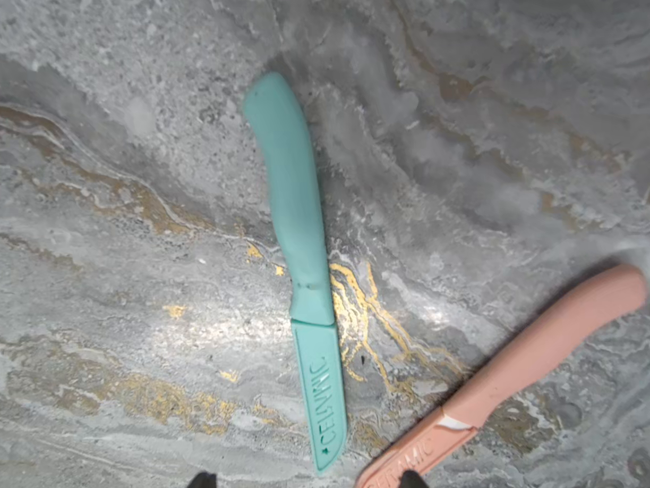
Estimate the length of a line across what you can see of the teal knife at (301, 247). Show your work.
Real size ≈ 15.6 cm
Edge pixels: (267, 74), (341, 450)
Size in the image = √((341 - 267)² + (450 - 74)²) = 383 px
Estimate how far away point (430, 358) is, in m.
0.160
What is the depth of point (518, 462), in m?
0.180
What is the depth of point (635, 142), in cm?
12.1
